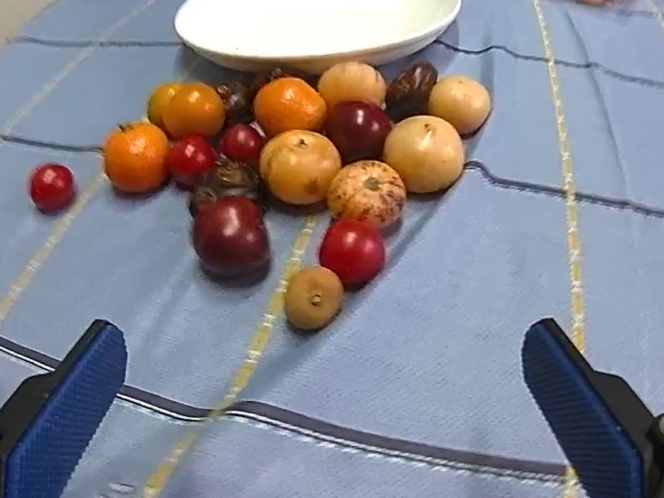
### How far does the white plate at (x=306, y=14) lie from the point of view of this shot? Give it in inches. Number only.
18.1

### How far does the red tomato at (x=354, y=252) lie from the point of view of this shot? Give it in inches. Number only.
8.8

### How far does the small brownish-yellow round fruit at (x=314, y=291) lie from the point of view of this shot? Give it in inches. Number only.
8.1

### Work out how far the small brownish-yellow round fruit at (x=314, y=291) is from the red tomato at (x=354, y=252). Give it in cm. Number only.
2.8

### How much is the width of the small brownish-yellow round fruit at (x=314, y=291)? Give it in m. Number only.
0.024

